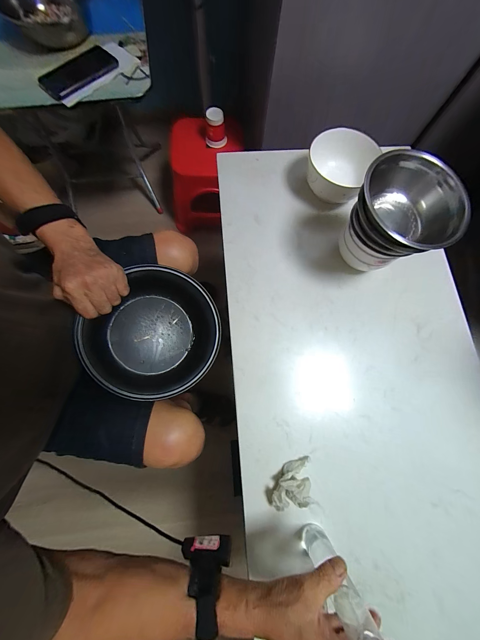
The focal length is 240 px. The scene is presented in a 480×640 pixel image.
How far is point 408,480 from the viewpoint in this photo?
1.355 feet

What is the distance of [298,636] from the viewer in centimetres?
25.1

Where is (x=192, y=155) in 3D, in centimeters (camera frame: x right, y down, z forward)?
(-15.8, -54.7, 78.2)

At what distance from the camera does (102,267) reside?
31.9cm

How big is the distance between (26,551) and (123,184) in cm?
111.4

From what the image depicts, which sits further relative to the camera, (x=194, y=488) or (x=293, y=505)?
(x=194, y=488)

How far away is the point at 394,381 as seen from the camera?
0.459 metres

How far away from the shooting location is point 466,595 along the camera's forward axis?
37.7 centimetres

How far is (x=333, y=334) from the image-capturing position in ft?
1.540

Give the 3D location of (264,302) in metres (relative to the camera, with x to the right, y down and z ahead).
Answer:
(0.050, -0.036, 0.479)

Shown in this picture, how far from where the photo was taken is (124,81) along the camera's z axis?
1.665 ft

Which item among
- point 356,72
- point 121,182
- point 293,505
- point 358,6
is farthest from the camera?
point 121,182

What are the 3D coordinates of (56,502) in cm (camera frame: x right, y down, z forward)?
(-57.8, 57.4, 74.2)

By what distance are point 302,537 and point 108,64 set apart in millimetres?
1007

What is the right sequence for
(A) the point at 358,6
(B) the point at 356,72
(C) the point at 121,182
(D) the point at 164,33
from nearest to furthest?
(A) the point at 358,6 → (B) the point at 356,72 → (D) the point at 164,33 → (C) the point at 121,182

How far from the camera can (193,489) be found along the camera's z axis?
803 mm

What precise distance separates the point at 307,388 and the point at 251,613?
296 millimetres

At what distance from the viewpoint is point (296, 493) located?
14.67 inches

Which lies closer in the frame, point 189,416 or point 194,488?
point 189,416

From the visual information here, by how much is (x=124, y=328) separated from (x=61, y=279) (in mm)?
154

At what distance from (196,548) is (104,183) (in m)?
1.184

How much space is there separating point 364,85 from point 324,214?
20.37 inches

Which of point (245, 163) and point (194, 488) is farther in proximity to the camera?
point (194, 488)
